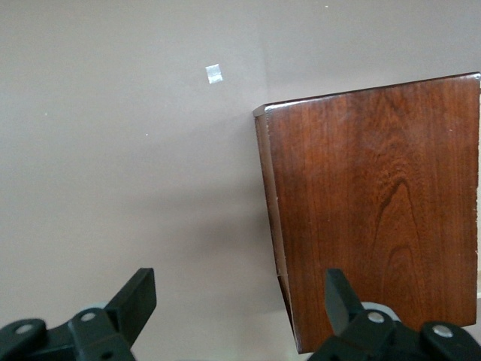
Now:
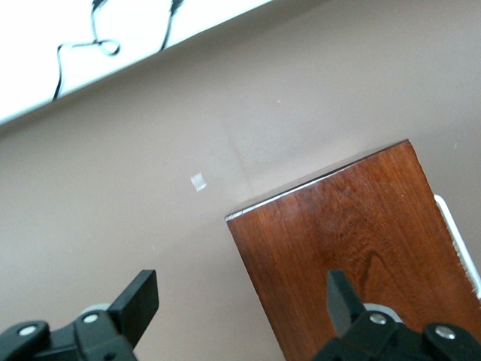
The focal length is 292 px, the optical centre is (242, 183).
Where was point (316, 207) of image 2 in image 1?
[364, 119]
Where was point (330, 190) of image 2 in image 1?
[383, 105]
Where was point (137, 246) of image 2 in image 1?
[127, 129]
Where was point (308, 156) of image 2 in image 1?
[338, 79]
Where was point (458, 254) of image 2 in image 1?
[477, 200]
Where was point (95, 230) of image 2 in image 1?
[80, 99]
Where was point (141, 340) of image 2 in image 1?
[114, 229]
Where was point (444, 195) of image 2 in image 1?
hidden
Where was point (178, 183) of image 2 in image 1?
[190, 69]
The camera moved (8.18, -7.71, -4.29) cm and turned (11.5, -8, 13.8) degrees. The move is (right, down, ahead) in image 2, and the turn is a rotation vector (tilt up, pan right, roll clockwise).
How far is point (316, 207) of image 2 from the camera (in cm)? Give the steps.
Match in image 1: (364, 119)
Lens distortion: small
Corrected for the turn = (364, 119) rotated by (-11.5, 8, -13.8) degrees = (397, 143)
Shift in x = 397 - 316 = 81 px
Pixels from centre = 397 - 242 = 155 px
Depth = (focal length * move right - pixels from centre * move ahead) / shift = (292 * 8.18 - 155 * (-4.29)) / 81 = (2388.56 - (-664.95)) / 81 = 3053.51 / 81 = 37.7 cm
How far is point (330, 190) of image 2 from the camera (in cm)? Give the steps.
Match in image 1: (383, 105)
Lens distortion: small
Corrected for the turn = (383, 105) rotated by (-11.5, 8, -13.8) degrees = (412, 125)
Shift in x = 412 - 330 = 82 px
Pixels from centre = 412 - 242 = 170 px
Depth = (focal length * move right - pixels from centre * move ahead) / shift = (292 * 8.18 - 170 * (-4.29)) / 82 = (2388.56 - (-729.3)) / 82 = 3117.86 / 82 = 38.0 cm
